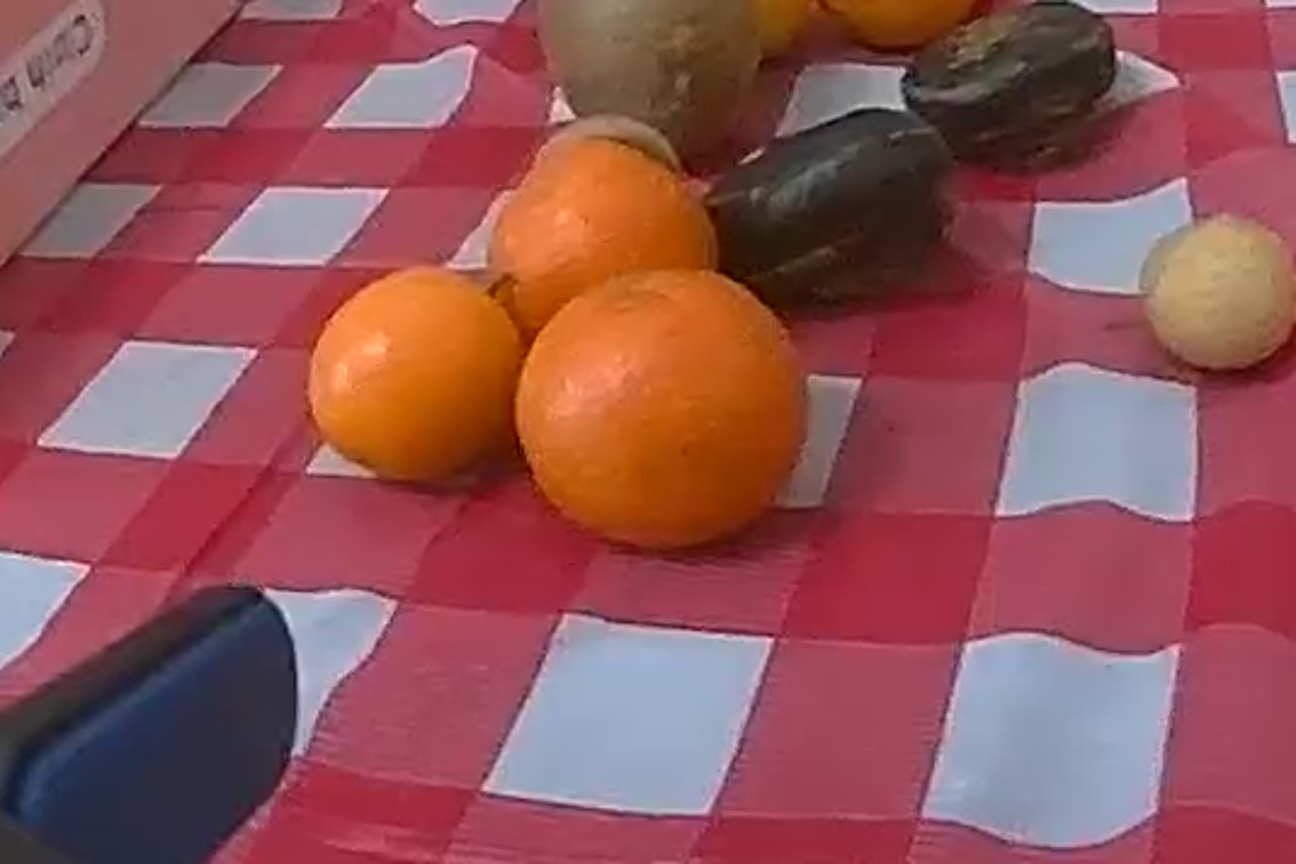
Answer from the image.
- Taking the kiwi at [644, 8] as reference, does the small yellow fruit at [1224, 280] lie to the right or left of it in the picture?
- Right.
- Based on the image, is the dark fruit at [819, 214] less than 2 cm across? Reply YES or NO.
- NO.
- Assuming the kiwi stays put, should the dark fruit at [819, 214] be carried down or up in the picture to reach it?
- Up.
